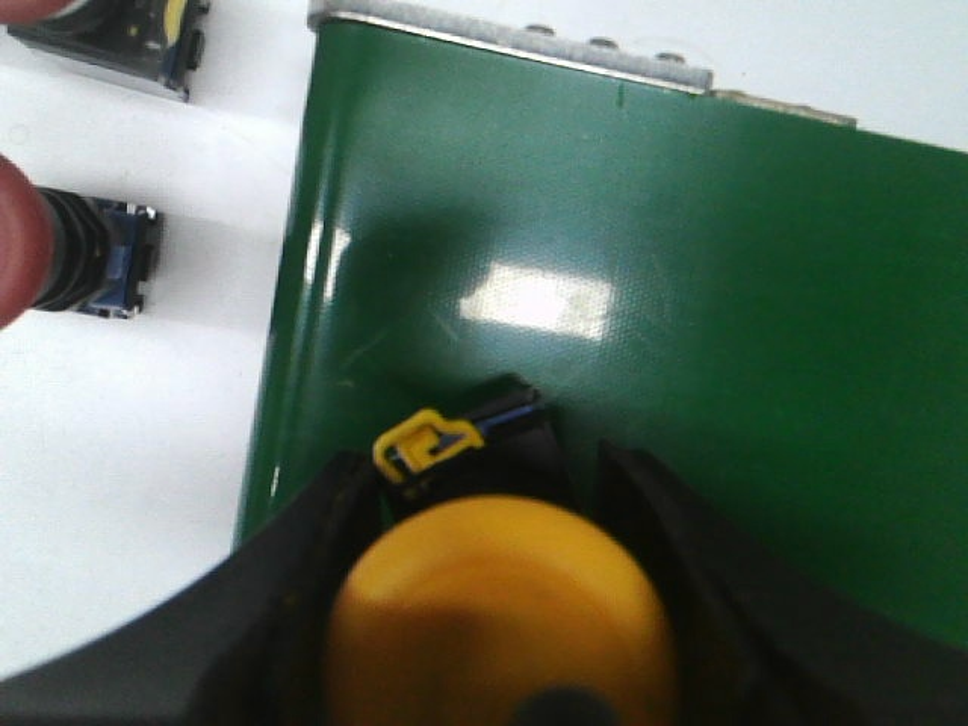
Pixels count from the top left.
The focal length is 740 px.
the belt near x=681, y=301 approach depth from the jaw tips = 5 centimetres
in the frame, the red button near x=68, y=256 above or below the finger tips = above
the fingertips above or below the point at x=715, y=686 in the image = above
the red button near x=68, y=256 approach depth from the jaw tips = 6 centimetres
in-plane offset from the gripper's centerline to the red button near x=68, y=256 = left: 9 centimetres and up: 3 centimetres
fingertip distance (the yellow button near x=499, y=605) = 3 centimetres
